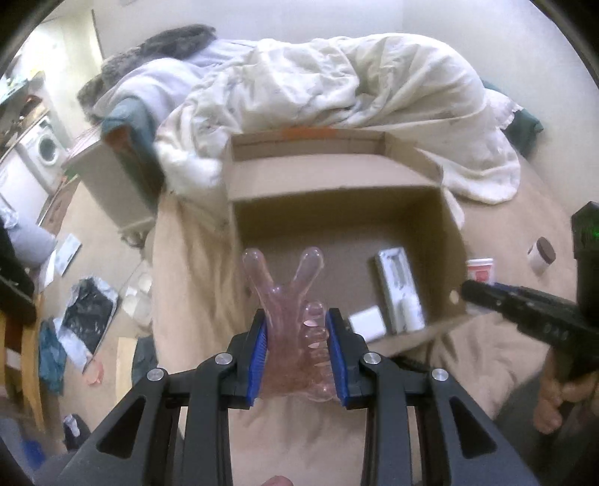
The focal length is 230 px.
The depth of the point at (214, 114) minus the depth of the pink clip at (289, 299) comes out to 7.6 inches.
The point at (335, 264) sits 13.1 inches from the camera.
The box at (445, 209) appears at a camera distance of 10.7 inches.
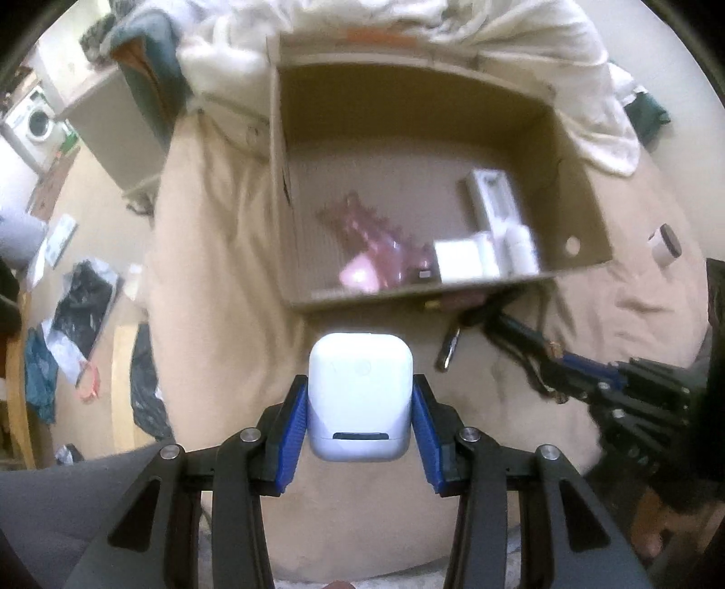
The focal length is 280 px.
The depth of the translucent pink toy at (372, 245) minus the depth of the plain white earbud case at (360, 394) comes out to 5.5 inches.
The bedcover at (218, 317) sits 8.8 inches from the camera.
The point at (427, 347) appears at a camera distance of 9.0 inches.
